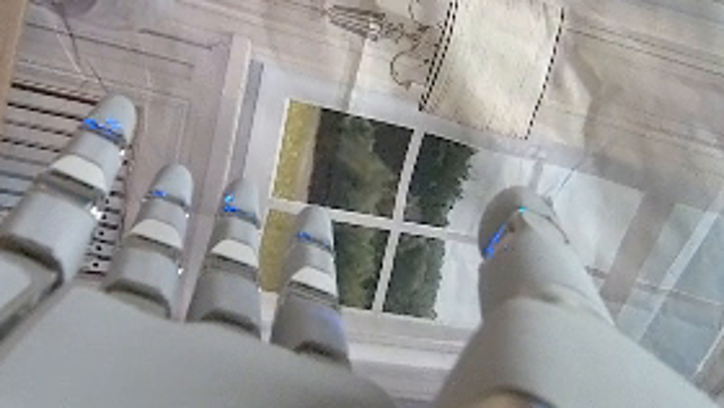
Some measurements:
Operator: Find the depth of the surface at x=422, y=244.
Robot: It's 0.566 metres away.
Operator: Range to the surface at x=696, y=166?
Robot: Estimated at 0.577 metres.
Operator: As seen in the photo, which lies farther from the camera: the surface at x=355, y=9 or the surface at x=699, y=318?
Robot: The surface at x=699, y=318 is the more distant one.
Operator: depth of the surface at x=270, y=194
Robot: Depth: 0.499 metres.
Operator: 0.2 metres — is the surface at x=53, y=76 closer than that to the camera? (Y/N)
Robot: N.
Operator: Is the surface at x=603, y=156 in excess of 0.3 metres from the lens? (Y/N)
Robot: Y.
